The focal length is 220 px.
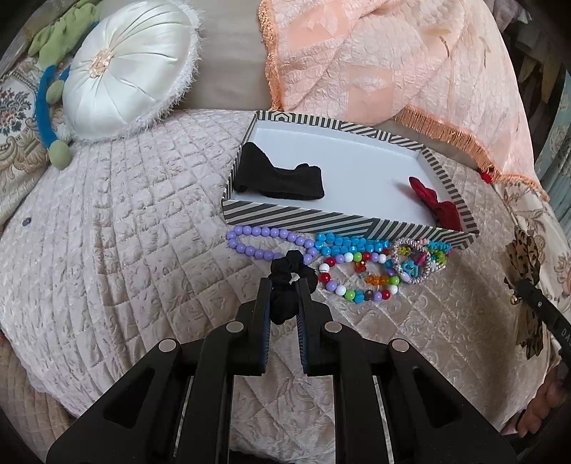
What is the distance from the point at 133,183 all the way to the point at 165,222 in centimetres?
10.6

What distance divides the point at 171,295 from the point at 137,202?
0.468 feet

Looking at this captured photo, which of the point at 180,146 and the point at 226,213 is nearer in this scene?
the point at 226,213

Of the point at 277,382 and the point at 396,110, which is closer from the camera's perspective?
the point at 277,382

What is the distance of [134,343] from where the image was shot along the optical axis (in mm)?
133

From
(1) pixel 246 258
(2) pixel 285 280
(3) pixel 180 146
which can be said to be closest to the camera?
(2) pixel 285 280

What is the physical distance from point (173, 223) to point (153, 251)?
0.04 meters

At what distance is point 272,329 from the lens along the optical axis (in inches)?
6.24

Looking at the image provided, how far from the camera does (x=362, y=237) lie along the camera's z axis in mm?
223

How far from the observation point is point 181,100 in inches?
17.40

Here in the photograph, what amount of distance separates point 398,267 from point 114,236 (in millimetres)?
305

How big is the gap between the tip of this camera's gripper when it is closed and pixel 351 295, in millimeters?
77

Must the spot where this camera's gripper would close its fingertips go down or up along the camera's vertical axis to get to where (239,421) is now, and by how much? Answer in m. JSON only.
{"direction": "down", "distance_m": 0.097}

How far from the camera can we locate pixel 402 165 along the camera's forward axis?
0.34m

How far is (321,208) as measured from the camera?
246mm

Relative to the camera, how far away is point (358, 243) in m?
0.22

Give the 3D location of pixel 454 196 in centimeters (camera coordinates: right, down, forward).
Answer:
(27.1, -6.0, 26.7)

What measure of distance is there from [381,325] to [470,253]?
20.7cm

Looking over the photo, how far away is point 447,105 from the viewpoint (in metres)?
0.33

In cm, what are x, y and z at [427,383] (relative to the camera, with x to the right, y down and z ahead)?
(4.4, 4.5, 4.4)

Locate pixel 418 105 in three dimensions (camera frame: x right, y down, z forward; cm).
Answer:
(29.7, -28.2, 35.5)

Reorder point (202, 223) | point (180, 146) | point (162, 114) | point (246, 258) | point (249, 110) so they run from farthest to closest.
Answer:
point (249, 110) > point (162, 114) > point (180, 146) > point (202, 223) > point (246, 258)

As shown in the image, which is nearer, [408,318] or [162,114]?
[408,318]

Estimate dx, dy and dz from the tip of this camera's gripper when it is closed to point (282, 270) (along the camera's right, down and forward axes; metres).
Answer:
(0.000, -0.013, 0.002)

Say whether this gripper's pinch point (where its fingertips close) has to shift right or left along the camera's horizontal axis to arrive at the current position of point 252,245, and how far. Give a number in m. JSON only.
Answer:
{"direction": "left", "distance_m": 0.029}

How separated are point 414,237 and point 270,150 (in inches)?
9.07

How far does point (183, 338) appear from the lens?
14.3cm
